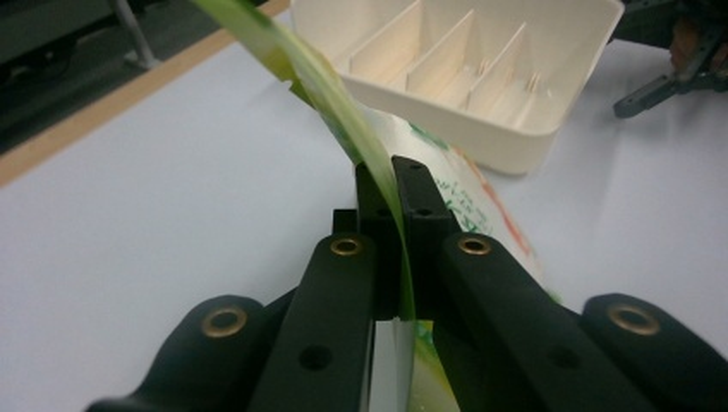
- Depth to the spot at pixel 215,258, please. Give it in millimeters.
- 257 millimeters from the camera.
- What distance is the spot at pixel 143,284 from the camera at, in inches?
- I'd estimate 9.6 inches.
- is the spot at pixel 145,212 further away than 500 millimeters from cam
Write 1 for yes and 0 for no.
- 0
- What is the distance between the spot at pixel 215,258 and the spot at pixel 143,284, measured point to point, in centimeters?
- Looks like 4.8 centimeters.
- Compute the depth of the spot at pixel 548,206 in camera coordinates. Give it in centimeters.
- That's 28.3 centimeters.
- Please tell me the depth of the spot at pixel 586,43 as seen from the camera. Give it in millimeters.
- 309 millimeters from the camera.
